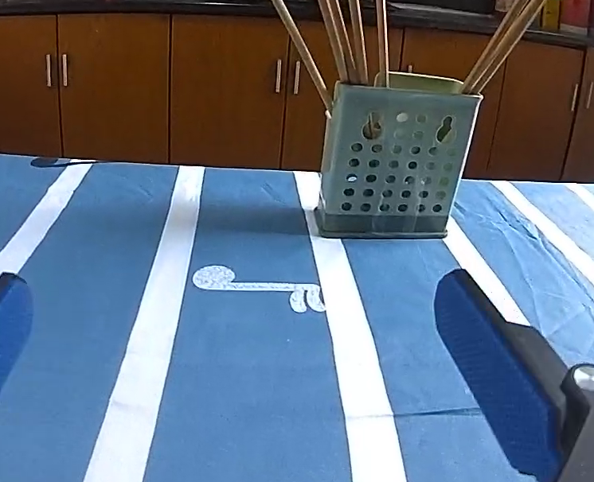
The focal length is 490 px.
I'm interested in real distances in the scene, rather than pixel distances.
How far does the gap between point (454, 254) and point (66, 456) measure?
0.352 m

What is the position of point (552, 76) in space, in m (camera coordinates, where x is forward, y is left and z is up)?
(1.569, -0.971, 0.553)

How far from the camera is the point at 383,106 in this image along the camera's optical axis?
38.1 cm

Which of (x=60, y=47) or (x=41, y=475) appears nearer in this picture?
(x=41, y=475)

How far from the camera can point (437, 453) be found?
24.4 centimetres

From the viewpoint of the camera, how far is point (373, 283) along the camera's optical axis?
38.4 centimetres

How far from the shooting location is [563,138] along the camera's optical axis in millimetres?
1700

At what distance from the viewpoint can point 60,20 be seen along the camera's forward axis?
127.4cm

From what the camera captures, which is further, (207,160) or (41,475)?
(207,160)

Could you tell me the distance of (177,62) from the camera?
140.0 centimetres

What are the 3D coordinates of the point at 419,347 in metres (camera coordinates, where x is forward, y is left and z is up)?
(0.321, -0.083, -0.074)

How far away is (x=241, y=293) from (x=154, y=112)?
1.271 m

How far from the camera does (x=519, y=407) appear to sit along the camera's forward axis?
0.082 m

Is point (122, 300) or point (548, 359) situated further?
point (122, 300)

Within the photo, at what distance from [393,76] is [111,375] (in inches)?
13.53

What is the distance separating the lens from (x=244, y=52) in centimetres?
141.0

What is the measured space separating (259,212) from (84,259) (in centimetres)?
17.6

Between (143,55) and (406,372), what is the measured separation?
4.480 ft

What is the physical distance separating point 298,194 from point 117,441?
339mm

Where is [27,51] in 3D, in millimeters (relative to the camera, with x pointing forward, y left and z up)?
(1307, 862, 584)

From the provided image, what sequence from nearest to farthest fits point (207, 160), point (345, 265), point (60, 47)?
point (345, 265), point (60, 47), point (207, 160)

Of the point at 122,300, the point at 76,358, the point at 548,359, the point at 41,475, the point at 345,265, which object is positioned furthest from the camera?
the point at 345,265

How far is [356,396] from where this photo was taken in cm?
27.9
